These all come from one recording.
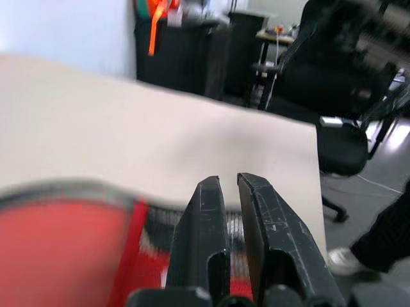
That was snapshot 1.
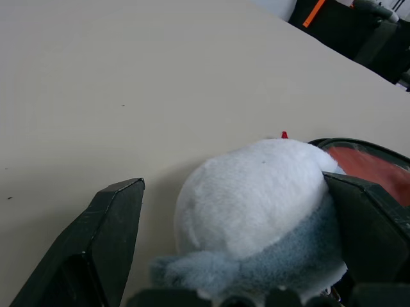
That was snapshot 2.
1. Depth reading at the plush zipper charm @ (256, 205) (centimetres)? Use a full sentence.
As far as I can tell, the plush zipper charm @ (256, 205) is 8.1 cm from the camera.
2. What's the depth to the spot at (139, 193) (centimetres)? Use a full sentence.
The camera is separated from the spot at (139, 193) by 9.9 cm.
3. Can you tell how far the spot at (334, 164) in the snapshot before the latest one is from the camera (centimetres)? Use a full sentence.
The range from the camera to the spot at (334, 164) in the snapshot before the latest one is 89.0 cm.
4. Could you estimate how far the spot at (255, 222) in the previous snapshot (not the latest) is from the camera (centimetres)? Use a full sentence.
The z-distance from the camera to the spot at (255, 222) in the previous snapshot (not the latest) is 7.1 cm.
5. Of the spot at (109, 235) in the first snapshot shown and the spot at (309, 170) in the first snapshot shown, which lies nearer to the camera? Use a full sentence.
Of the spot at (109, 235) in the first snapshot shown and the spot at (309, 170) in the first snapshot shown, the camera is closer to the spot at (109, 235) in the first snapshot shown.
